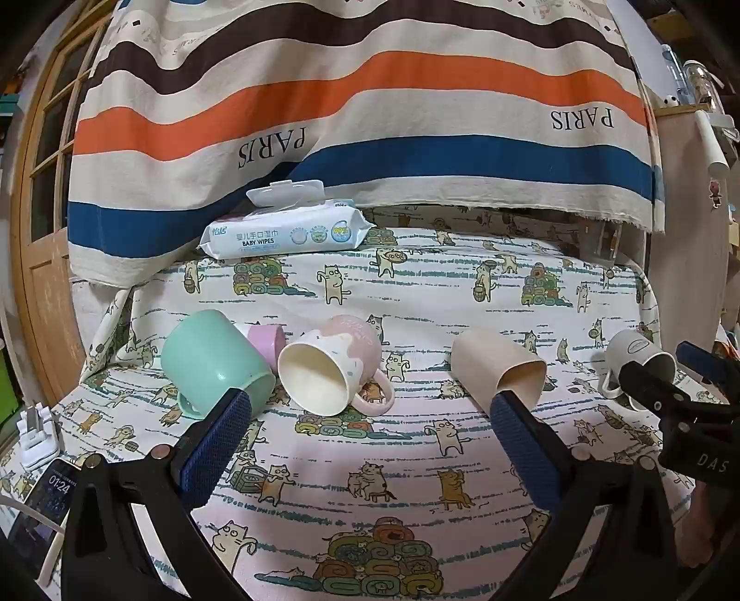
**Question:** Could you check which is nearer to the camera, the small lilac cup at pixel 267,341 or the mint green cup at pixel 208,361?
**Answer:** The mint green cup

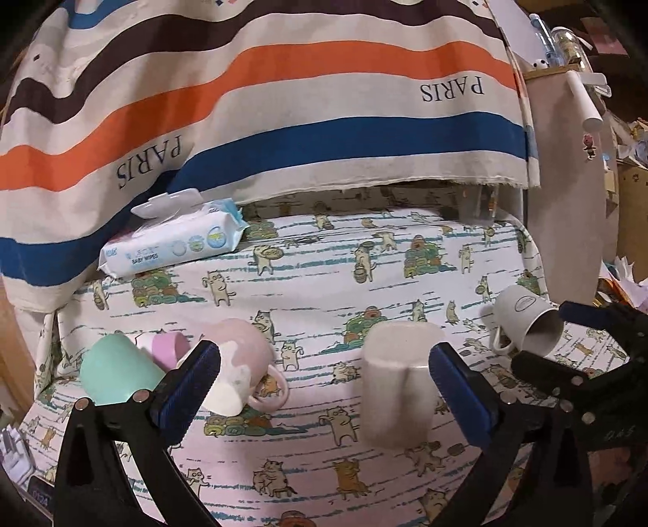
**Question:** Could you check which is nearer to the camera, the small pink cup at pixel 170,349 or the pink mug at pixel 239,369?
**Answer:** The pink mug

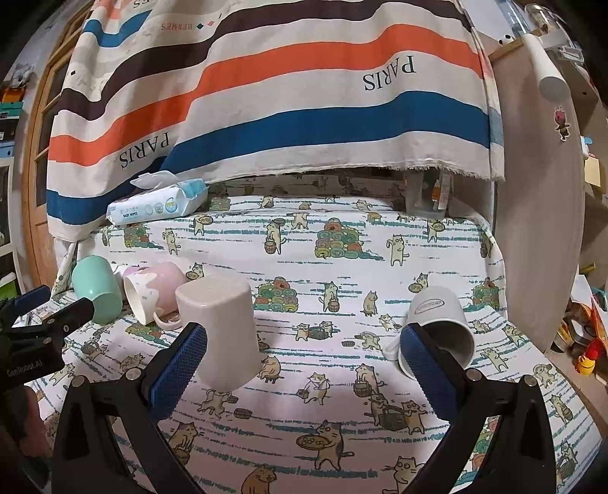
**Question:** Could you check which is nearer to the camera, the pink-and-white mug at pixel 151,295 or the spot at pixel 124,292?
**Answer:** The pink-and-white mug at pixel 151,295

